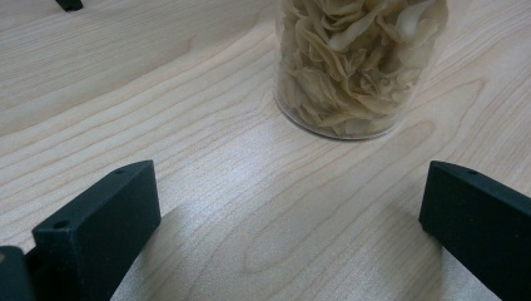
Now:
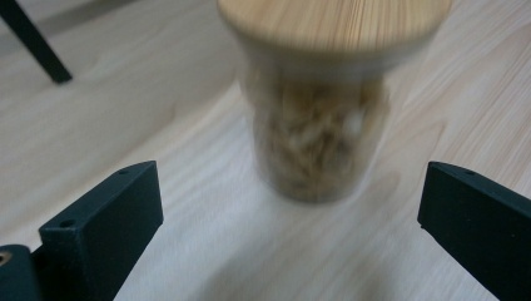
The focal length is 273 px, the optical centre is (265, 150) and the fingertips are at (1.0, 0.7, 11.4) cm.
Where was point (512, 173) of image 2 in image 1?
out of view
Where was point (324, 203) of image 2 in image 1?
[353, 142]
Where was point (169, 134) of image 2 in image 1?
[183, 64]
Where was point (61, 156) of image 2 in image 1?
[62, 75]
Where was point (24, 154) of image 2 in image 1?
[20, 70]
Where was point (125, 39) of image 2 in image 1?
out of view
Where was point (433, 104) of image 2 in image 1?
[473, 63]
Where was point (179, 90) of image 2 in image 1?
[198, 27]
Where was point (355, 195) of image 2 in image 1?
[386, 136]
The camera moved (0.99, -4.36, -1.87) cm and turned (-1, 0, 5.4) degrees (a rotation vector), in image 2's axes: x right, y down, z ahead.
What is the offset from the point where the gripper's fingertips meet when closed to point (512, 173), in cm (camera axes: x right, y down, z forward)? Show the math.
Same point in image 1: out of view, so can't triangulate
Estimated depth ~ 17.3 cm
Right of the camera ~ 15.8 cm
Down from the camera ~ 1.5 cm
Offset = (right, down, depth) - fingertips = (15.8, 1.5, 17.3) - (1.0, 0.7, 11.4) = (14.8, 0.8, 5.9) cm
If I closed now, would that point be between the fingertips? no
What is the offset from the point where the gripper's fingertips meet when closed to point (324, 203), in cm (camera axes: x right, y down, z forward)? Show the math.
Same point in image 1: (353, 142)
Lens distortion: small
Without the rotation = (353, 142) rotated by (1, 0, -5.4) degrees = (352, 129)
Disparity in y = 129 - 203 = -74 px
Pixels from centre = 129 - 150 = -21 px
Depth = (focal length * move down - pixels from centre * move ahead) / disparity = (273 * (-4.36) - (-21) * (-1.87)) / (-74) = (-1190.28 - 39.27) / (-74) = -1229.55 / (-74) = 16.6 cm
Right of the camera = (x - centre x) * depth / focal length = (324 - 265) * 16.6 / 273 = 3.6 cm
Down from the camera = (y - centre y) * depth / focal length = (203 - 150) * 16.6 / 273 = 3.2 cm
Offset = (right, down, depth) - fingertips = (3.6, 3.2, 16.6) - (1.0, 0.7, 11.4) = (2.6, 2.5, 5.2) cm
If I closed now, would that point be between the fingertips? no
